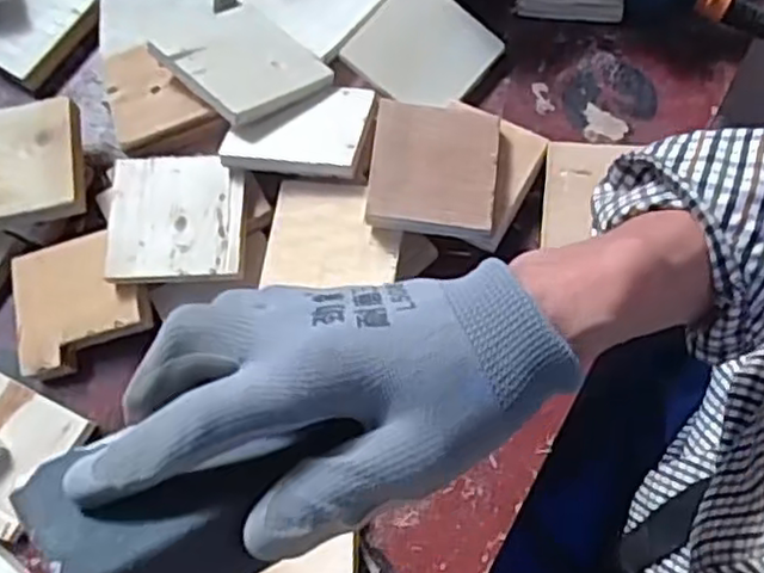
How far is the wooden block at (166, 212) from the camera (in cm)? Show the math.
Opposite edges: (106, 220), (244, 220)
Physical span ≈ 9.4 cm
Apparent span = 244 − 106 = 138 px
Focal length ≈ 790 px
Distance = focal length × physical span ÷ apparent span = 790 × 9.4 ÷ 138 = 53.8 cm
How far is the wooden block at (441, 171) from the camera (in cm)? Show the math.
Opposite edges: (432, 105), (432, 234)
Physical span ≈ 8.8 cm
Apparent span = 234 − 105 = 129 px
Distance = focal length × physical span ÷ apparent span = 790 × 8.8 ÷ 129 = 53.9 cm
